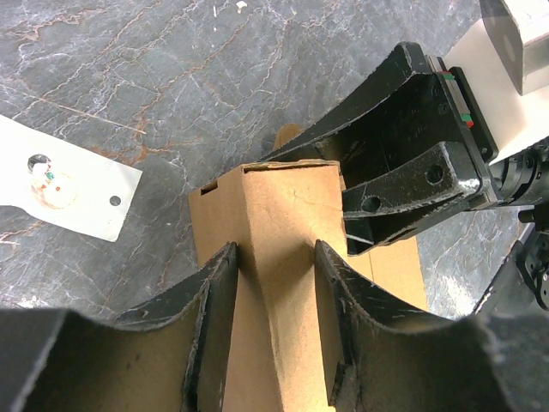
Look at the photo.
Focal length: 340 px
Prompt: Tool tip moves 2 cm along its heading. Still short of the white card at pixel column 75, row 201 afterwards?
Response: yes

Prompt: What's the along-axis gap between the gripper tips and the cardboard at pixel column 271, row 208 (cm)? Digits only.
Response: 1.0

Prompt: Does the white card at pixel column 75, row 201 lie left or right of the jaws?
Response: left

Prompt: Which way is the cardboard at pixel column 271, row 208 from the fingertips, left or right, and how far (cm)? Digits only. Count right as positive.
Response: -0.1

